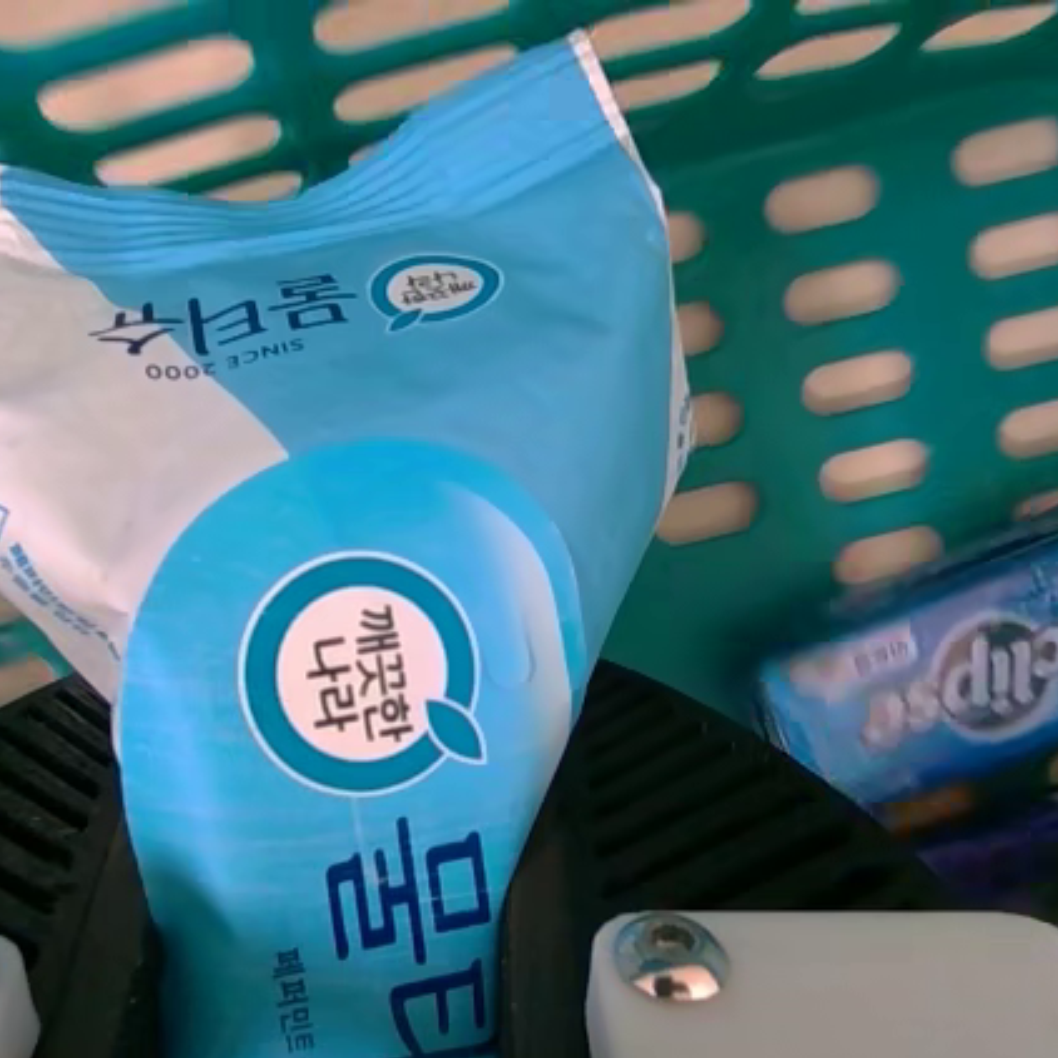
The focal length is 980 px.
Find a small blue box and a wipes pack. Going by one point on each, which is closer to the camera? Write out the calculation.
Small blue box: pixel (976, 663), depth ≈ 17.8 cm
Wipes pack: pixel (314, 640), depth ≈ 8.3 cm
Depths: 8.3 < 17.8
Closer to the camera: wipes pack
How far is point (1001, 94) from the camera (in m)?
0.183
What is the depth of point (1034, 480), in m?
0.197
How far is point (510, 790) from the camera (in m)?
0.086
